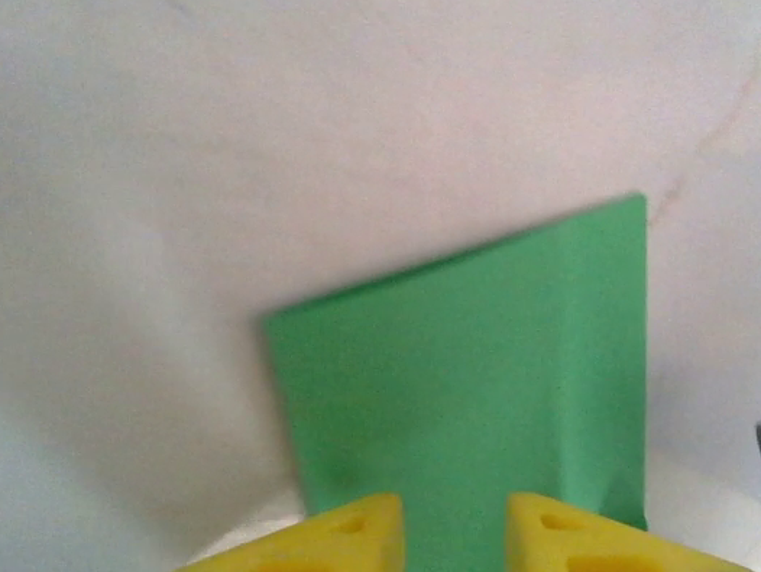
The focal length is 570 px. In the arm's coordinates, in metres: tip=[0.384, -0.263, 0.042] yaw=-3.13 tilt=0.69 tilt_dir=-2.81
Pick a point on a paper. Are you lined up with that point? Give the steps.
Paper: pixel (472, 355)
Where the gripper would land if lowered vertically: (383, 470)
Gap right in the image: about 0.021 m
Gap up in the image: about 0.019 m
Image right, in the arm's axes = (cos(yaw), sin(yaw)) = (cos(-3.13), sin(-3.13)) = (-1.000, -0.012)
Image up, in the arm's axes = (-sin(yaw), cos(yaw)) = (0.012, -1.000)
Move = gap right * image right + gap up * image up = 0.021 * (-1.000, -0.012) + 0.019 * (0.012, -1.000) = (-0.021, -0.019) m
Target = tip + move = (0.384, -0.263) + (-0.021, -0.019) = (0.363, -0.282) m
Distance to move = sqrt((-0.021)^2 + (-0.019)^2) = 0.028 m
Lined up (within 0.02 m)? 0.028 >= 0.02, so no
